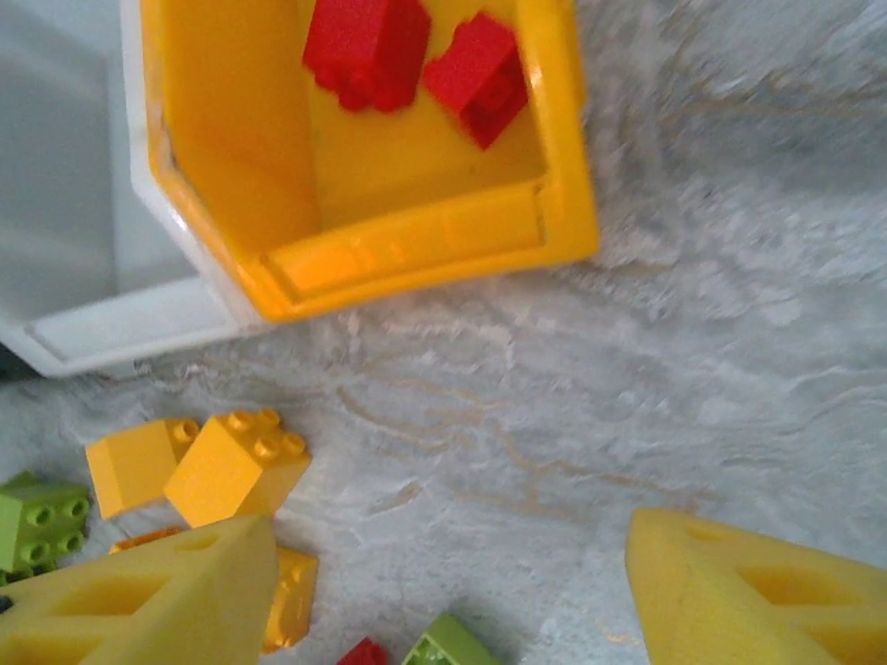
If the yellow brick at 133,463 were shoved straight toward the red lego at 367,45, which way would it slide in the camera's view, left or right?
Right.
From the wrist camera's view, which side of the yellow brick at 133,463 faces toward the gripper: left or right?
Right.
